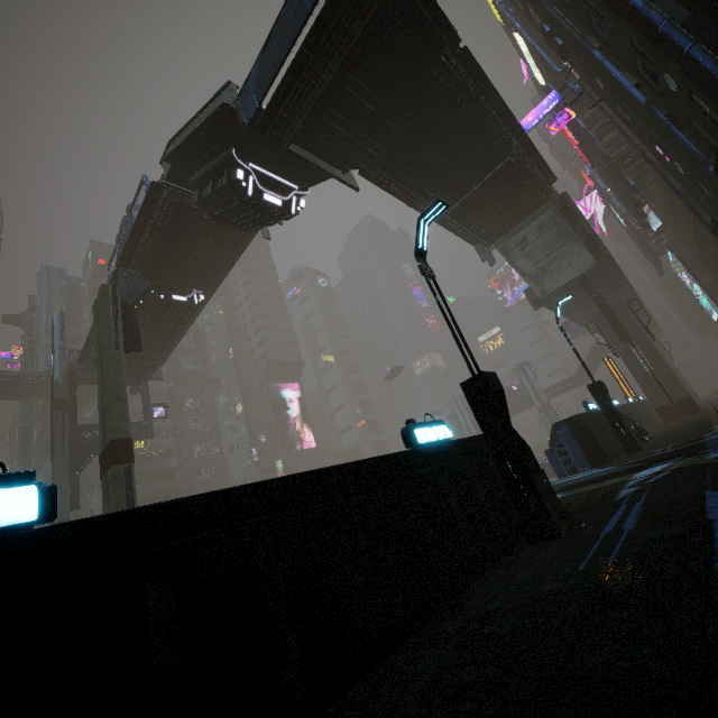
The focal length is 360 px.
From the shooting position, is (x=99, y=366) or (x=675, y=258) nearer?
(x=99, y=366)

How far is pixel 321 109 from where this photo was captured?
1255cm

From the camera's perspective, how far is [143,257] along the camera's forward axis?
19641 millimetres

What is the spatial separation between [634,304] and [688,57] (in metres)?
33.5

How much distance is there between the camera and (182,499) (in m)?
3.22

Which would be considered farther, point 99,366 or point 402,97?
point 99,366

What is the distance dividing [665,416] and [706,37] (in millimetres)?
22711

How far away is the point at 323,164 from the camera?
14.4 metres

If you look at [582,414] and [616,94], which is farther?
[616,94]

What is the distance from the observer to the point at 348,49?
1068 centimetres

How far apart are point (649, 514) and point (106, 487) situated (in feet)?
58.2

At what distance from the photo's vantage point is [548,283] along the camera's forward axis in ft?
87.4

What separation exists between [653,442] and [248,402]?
6485 centimetres

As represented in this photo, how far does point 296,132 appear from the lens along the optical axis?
12.4 meters

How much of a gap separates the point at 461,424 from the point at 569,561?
223 ft

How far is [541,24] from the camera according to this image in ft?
66.1

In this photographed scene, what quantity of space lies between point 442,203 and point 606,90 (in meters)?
17.6

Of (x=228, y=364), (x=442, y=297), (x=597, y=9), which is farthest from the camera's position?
(x=228, y=364)

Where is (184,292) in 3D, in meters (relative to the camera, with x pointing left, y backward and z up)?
(10.43, -21.47, 3.99)

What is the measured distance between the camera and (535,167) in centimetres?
1923

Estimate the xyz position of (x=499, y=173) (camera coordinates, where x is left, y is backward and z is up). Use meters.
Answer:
(-7.13, -18.17, 9.40)

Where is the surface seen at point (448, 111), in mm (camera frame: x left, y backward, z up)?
(-3527, -14195, 9781)

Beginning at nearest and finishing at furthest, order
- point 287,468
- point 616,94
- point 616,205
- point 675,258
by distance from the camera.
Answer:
point 616,94 < point 675,258 < point 616,205 < point 287,468
